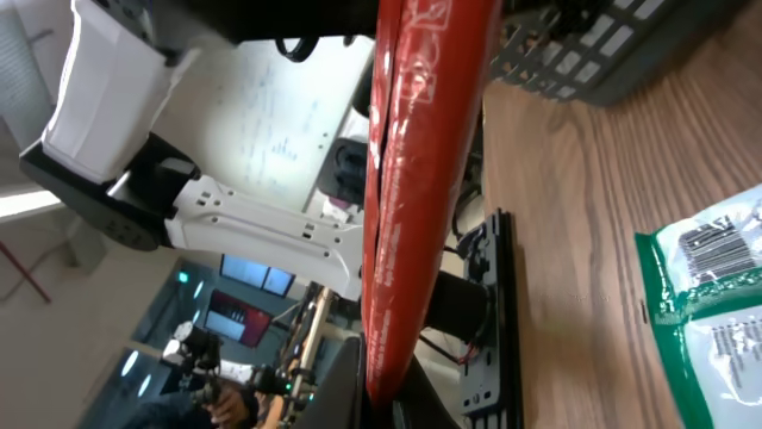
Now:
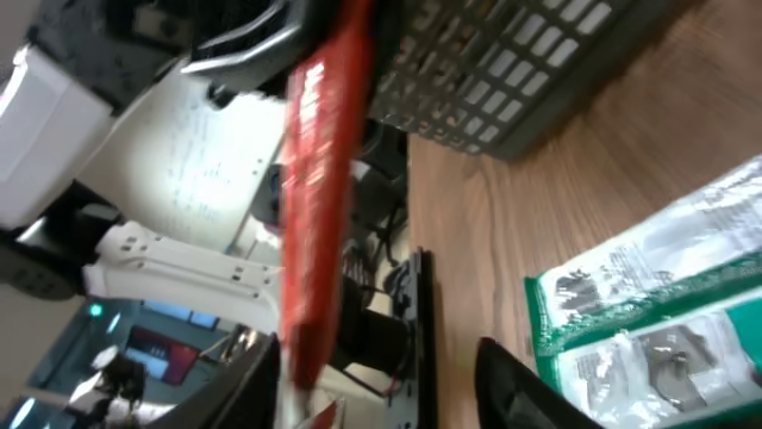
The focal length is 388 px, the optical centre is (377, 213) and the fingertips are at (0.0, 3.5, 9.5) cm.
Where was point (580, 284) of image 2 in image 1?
[717, 239]
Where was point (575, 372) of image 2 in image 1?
[712, 344]
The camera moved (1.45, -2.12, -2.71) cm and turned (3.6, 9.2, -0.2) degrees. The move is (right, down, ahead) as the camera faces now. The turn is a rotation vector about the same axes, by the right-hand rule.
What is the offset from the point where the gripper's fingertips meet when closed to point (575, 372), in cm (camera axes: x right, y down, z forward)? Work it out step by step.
In image 1: (712, 344)
Lens distortion: small
Corrected for the turn = (712, 344) rotated by (-3.6, -9.2, 0.2) degrees = (621, 356)
Disparity in x = 621 - 575 = 46 px
Pixels from centre = 621 - 377 = 244 px
Depth = (focal length · move right - pixels from centre · move ahead) / disparity = (388 · 1.45 - 244 · (-2.71)) / 46 = (562.6 - (-661.24)) / 46 = 1223.84 / 46 = 26.6 cm
Right of the camera ≈ 13.8 cm
Down from the camera ≈ 11.0 cm
Offset = (right, down, depth) - fingertips = (13.8, 11.0, 26.6) - (0.0, 3.5, 9.5) = (13.8, 7.5, 17.1) cm
Is that point where the fingertips would close? no
